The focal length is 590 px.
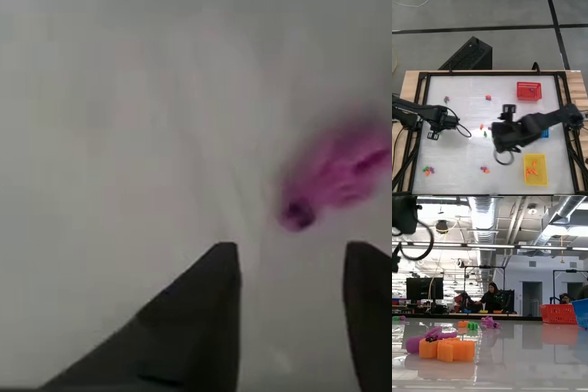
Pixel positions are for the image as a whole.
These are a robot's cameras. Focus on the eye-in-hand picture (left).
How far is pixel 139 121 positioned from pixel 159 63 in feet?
0.05

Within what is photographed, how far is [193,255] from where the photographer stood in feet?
0.48

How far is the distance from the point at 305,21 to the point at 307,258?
0.191 ft

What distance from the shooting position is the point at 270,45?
0.12 m

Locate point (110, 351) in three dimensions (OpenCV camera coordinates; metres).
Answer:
(-0.010, 0.018, 0.069)

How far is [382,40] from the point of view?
0.11 meters

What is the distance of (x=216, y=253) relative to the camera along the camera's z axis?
10.1 cm

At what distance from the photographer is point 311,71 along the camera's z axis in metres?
0.12

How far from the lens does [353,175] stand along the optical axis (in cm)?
12.7

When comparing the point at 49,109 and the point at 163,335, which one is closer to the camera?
the point at 163,335

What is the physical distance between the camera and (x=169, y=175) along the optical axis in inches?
5.35

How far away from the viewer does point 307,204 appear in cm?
13.4

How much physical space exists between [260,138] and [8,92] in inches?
2.24

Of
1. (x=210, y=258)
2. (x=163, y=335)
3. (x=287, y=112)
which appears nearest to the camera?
(x=163, y=335)

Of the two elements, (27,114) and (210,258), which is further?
(27,114)

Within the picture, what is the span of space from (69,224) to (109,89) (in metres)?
0.04

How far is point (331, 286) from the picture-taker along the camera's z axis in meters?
0.15

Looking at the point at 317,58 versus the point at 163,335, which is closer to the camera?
the point at 163,335

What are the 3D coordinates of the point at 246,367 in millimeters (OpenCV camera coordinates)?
(15, 48, 165)

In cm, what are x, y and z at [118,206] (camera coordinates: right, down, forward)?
(-1.8, 0.3, 14.3)

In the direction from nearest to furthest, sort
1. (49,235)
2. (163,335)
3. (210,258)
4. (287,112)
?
(163,335)
(210,258)
(287,112)
(49,235)

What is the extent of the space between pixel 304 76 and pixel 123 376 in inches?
3.00

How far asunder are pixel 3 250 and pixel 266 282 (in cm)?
6.9
